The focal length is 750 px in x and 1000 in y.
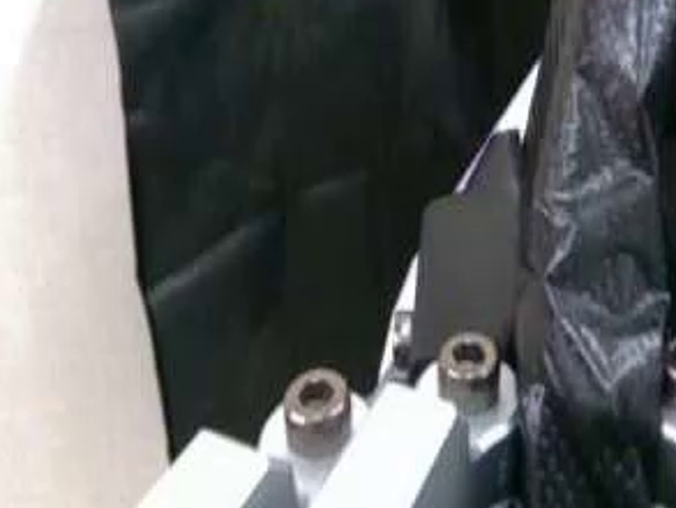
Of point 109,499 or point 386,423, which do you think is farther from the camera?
point 109,499

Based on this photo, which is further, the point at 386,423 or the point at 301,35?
the point at 301,35

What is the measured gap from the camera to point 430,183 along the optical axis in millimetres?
432

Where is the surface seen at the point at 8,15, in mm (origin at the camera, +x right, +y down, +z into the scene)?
(-156, -88, 389)

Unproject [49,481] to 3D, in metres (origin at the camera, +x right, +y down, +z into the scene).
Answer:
(-0.155, 0.093, 0.456)

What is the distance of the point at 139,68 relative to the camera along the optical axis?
0.338m

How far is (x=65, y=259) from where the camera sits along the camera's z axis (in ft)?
1.401

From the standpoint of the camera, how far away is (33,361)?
437 mm

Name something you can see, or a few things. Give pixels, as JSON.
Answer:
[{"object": "garbage bag", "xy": [621, 84]}]

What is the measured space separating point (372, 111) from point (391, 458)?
0.348 meters

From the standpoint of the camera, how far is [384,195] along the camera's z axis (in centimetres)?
43.8

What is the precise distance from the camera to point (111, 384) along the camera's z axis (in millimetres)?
451

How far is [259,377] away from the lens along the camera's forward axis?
41.0 centimetres

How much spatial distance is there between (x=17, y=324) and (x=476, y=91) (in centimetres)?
26.1

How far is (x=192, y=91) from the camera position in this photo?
1.162ft

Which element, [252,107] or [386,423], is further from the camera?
[252,107]

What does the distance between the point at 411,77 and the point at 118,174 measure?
162 mm

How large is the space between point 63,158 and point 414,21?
191 millimetres
